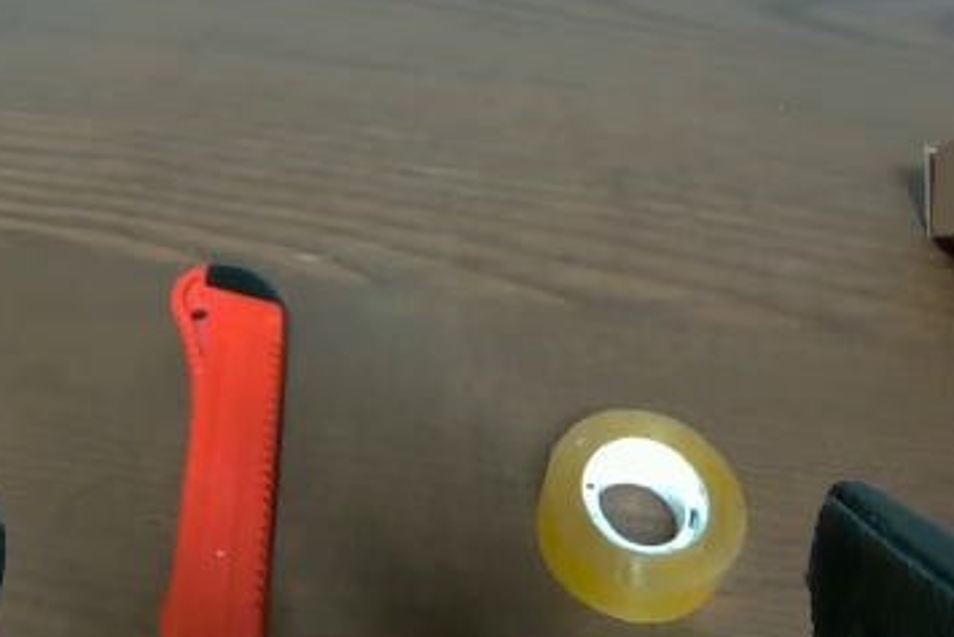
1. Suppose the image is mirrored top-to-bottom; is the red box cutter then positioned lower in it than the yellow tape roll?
Yes.
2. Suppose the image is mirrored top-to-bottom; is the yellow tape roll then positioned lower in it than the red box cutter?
No.
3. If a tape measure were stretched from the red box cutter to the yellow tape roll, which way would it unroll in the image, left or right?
Right.
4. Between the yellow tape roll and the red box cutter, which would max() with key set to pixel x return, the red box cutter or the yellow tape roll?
The yellow tape roll.
